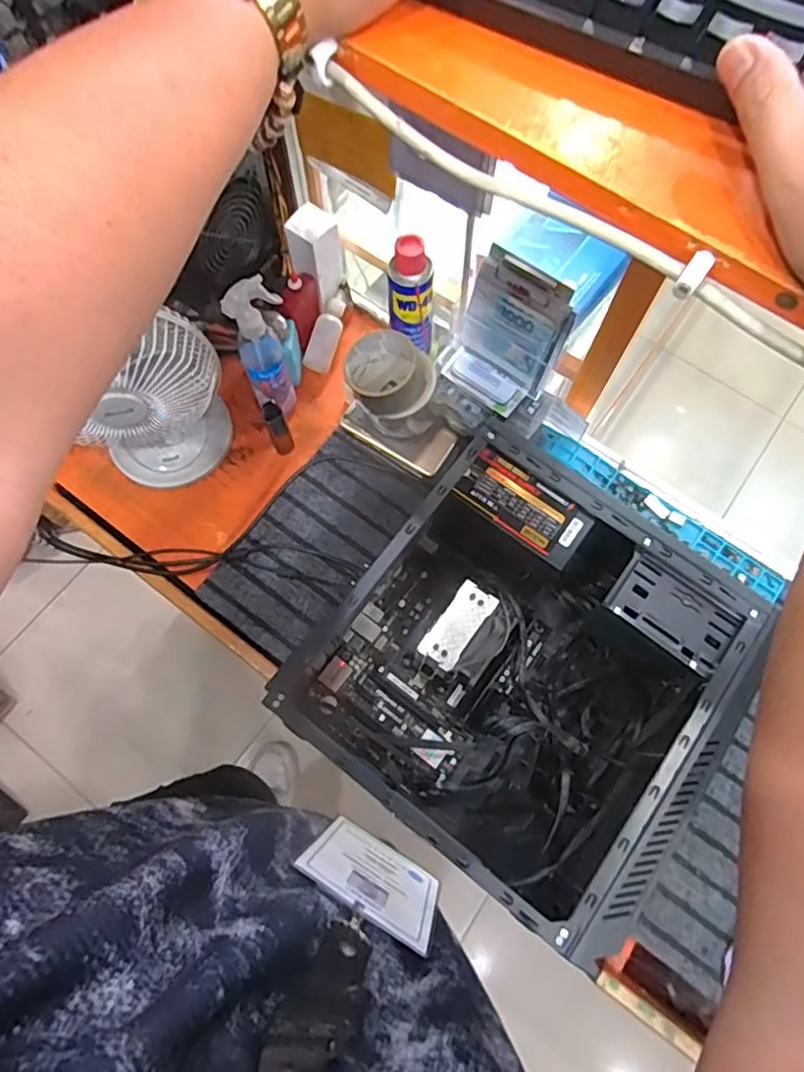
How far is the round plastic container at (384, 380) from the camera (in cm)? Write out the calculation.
Edges: (343, 374), (436, 374)
Actual span ≈ 10.9 cm
Apparent span = 436 - 343 = 93 px
Focal length ≈ 620 px
Distance = focal length × actual span / apparent span = 620 × 10.9 / 93 = 72.7 cm
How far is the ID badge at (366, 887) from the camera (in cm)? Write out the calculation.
Edges: (296, 859), (428, 948)
Actual span ≈ 11.0 cm
Apparent span = √((428 - 296)² + (948 - 859)²) = 159 px
Distance = focal length × actual span / apparent span = 620 × 11.0 / 159 = 42.9 cm
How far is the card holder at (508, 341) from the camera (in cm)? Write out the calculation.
Edges: (540, 272), (477, 400)
Actual span ≈ 15.8 cm
Apparent span = √((540 - 477)² + (400 - 272)²) = 143 px
Distance = focal length × actual span / apparent span = 620 × 15.8 / 143 = 68.5 cm
